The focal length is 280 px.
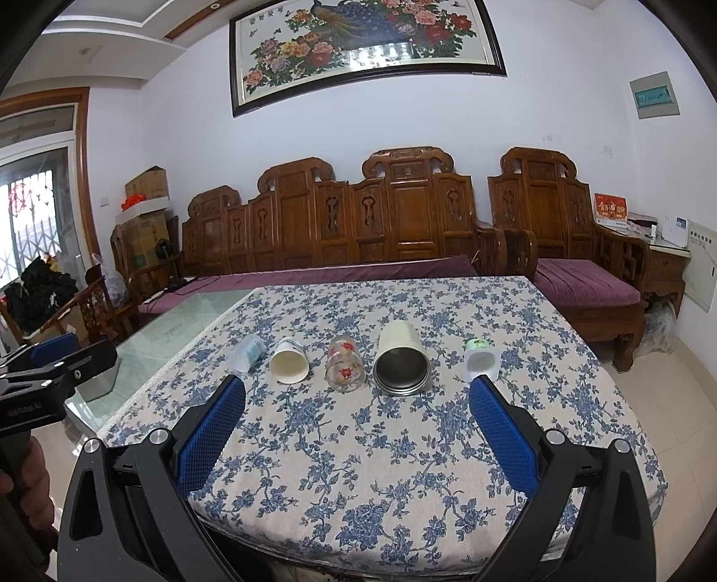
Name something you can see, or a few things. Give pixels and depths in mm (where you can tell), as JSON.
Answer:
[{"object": "clear plastic cup", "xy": [249, 354]}, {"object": "white paper cup", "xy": [289, 361], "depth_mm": 482}, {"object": "cream steel-lined tumbler", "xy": [402, 358], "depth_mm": 445}]

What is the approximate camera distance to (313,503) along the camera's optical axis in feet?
0.86

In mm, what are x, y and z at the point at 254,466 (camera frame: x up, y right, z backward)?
(-230, -144, -316)

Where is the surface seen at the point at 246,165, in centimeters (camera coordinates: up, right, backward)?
(94.8, -76.7, -164.0)

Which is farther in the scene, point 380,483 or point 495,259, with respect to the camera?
point 495,259

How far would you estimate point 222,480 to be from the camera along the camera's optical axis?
289 mm

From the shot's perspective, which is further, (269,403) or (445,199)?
(445,199)

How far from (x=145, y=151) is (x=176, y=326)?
225.7 centimetres

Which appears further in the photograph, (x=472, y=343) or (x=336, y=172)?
(x=336, y=172)

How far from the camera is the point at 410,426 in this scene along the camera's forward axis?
1.190 ft

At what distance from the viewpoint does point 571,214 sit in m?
1.20

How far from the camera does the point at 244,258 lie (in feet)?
5.85

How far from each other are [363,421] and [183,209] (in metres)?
2.30

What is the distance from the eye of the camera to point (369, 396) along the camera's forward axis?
437 millimetres

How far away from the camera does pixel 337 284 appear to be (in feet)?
3.13

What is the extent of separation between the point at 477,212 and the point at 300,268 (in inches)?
44.33

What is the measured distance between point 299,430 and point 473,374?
11.89 inches

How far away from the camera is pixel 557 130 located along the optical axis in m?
1.10
